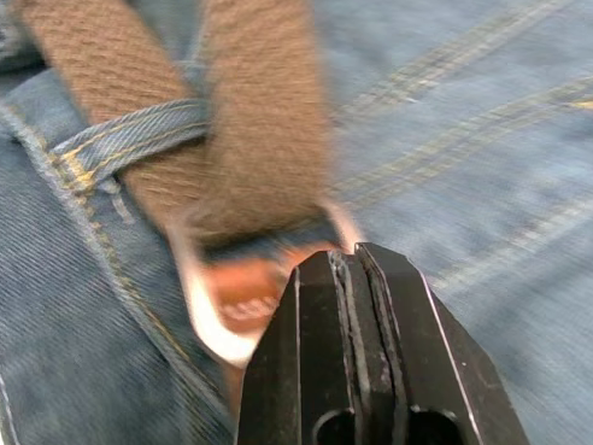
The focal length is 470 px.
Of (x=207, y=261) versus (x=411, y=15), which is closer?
(x=207, y=261)

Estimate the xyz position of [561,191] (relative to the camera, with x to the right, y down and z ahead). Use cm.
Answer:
(7.6, -0.9, 13.5)

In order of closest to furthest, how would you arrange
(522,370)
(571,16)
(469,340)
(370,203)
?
1. (469,340)
2. (522,370)
3. (370,203)
4. (571,16)

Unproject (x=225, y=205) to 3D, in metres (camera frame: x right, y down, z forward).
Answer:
(-0.016, -0.004, 0.112)

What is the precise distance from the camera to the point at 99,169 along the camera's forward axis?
127mm

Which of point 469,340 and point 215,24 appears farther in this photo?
point 215,24

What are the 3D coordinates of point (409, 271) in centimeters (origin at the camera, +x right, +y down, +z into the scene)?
(1.8, 0.8, 7.6)

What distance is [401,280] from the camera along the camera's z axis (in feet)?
0.240

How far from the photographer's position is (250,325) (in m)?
0.103

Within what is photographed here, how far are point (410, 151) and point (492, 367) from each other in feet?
0.306

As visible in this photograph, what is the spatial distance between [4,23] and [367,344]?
0.139 metres

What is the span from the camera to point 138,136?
0.128 meters

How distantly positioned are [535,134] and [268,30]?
0.294ft

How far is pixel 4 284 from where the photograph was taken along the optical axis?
12.4 cm

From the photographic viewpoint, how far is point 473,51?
174 mm

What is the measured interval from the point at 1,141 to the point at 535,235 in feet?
0.505

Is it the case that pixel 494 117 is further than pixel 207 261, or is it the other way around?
pixel 494 117

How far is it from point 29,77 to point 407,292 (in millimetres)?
135

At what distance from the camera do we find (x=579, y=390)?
0.105m

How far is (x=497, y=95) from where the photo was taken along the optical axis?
159 mm

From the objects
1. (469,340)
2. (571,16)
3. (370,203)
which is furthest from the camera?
(571,16)

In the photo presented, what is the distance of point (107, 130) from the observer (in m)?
0.128

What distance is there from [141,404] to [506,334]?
0.087 m
